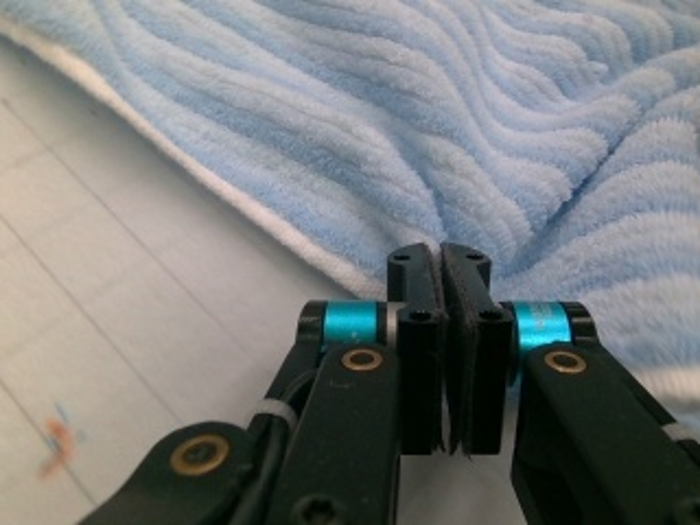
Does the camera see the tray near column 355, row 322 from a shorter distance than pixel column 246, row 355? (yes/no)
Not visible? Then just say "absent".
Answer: absent
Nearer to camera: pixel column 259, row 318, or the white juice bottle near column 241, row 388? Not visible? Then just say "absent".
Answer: absent
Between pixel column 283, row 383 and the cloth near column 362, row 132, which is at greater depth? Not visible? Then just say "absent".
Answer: cloth near column 362, row 132
